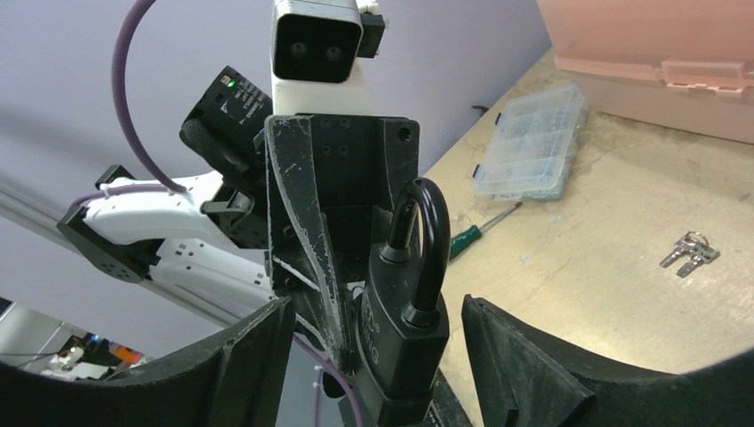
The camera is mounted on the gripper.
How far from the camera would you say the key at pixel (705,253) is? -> It's roughly 37.6 cm from the lens.
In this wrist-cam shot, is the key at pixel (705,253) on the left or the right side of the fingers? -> Right.
